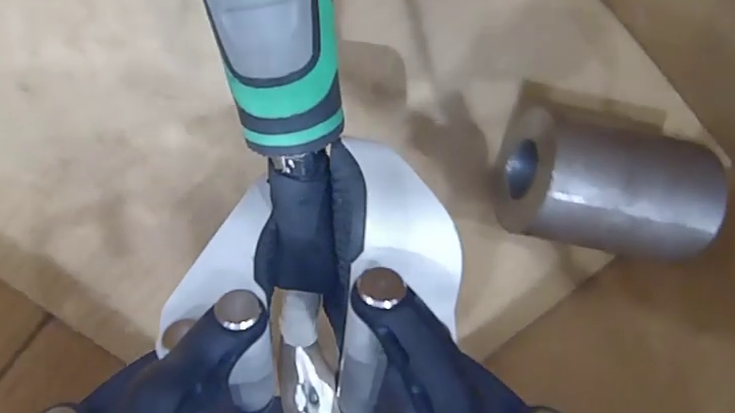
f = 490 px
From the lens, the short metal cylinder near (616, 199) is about 5.2 in away.
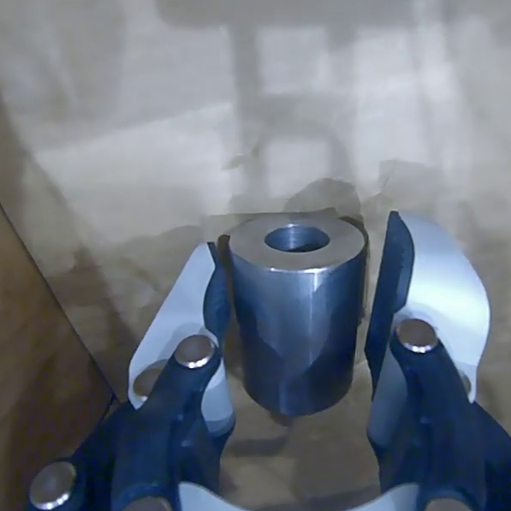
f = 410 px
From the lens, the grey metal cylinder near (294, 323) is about 4.2 in away.
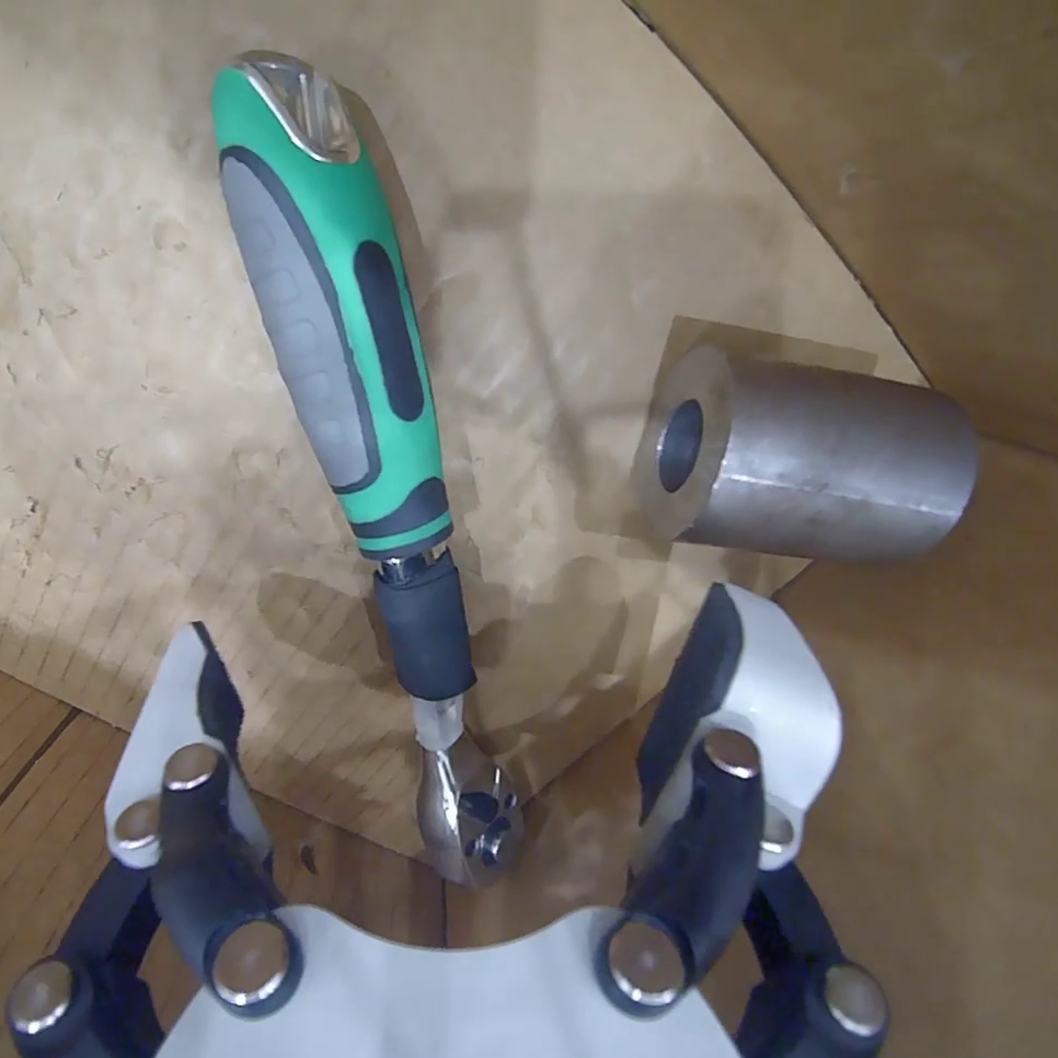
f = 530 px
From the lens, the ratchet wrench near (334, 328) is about 3.5 in away.
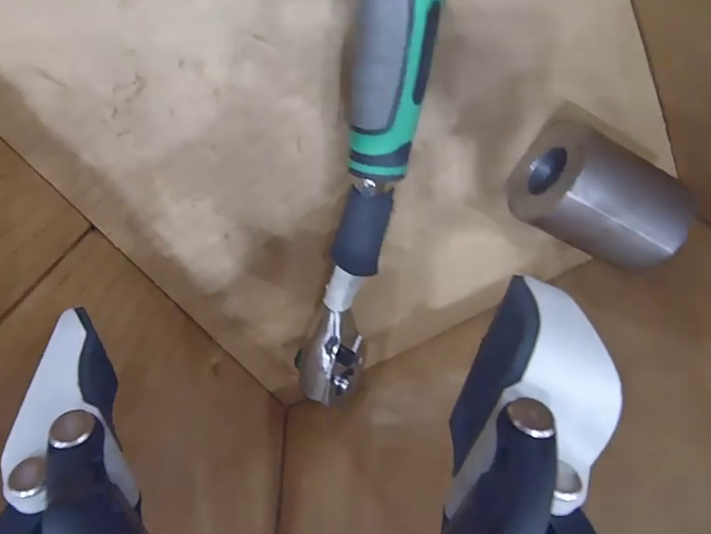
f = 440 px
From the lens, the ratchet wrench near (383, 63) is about 5.4 in away.
